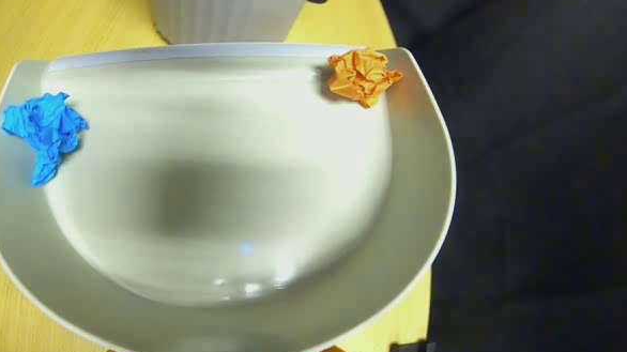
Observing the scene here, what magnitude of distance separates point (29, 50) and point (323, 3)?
13.97 inches

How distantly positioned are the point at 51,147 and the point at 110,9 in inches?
10.86

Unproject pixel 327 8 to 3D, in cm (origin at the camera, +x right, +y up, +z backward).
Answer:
(3.1, 23.7, -38.7)

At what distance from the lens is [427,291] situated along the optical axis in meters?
0.294

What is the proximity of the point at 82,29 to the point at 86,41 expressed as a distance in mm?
23

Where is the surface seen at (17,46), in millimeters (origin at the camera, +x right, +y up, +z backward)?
(-302, 163, -237)

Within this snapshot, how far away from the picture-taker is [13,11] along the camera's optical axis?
0.244m

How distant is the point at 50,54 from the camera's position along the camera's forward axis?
25.1cm

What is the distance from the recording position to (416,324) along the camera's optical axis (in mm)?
280

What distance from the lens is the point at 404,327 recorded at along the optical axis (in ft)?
0.901

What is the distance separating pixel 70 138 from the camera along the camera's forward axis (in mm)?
137

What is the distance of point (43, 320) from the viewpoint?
0.601ft

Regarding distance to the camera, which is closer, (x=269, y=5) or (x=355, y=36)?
(x=269, y=5)

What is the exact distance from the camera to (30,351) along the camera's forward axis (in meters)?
0.167

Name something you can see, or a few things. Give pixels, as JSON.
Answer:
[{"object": "dustpan", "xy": [219, 205]}]

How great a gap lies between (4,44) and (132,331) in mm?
374
